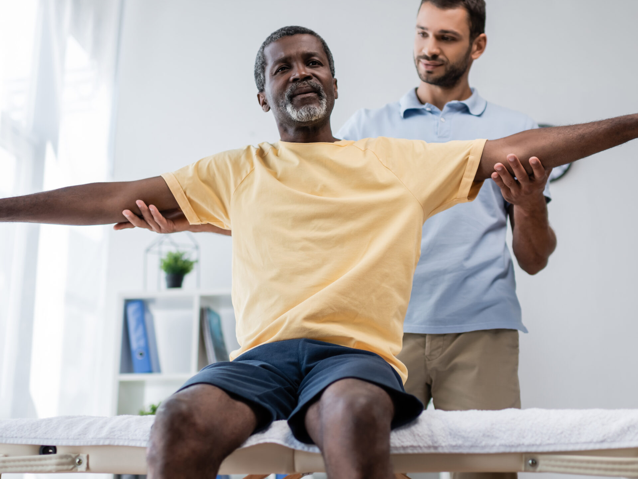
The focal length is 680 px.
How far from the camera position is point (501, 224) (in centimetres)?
177

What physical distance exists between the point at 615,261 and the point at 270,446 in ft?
5.99

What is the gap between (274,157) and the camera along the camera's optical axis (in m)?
1.45

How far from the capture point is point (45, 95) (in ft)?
8.08

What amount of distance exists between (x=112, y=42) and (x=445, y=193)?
210cm

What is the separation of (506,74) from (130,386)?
189 cm

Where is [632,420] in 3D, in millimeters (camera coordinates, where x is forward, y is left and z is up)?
(1003, -457, -264)

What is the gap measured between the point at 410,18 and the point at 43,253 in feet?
5.60

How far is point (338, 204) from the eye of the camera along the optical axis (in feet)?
4.33

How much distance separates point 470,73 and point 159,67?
135 centimetres

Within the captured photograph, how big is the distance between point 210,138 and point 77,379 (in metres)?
1.11

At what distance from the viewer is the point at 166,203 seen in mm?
1455

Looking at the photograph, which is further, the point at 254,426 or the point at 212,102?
the point at 212,102

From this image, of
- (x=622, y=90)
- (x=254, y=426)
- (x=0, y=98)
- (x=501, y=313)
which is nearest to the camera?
(x=254, y=426)

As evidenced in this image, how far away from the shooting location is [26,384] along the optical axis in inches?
88.7

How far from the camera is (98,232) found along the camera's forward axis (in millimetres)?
2818

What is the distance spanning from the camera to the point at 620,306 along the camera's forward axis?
2.45 meters

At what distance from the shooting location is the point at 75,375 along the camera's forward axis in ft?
8.45

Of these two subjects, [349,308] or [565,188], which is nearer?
[349,308]

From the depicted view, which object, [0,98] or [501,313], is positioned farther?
[0,98]

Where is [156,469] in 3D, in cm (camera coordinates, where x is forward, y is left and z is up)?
(90, 22, -30)

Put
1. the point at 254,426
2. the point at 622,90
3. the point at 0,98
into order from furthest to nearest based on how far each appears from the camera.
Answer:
the point at 622,90 > the point at 0,98 > the point at 254,426

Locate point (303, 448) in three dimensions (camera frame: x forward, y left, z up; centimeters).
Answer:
(104, 2, -32)
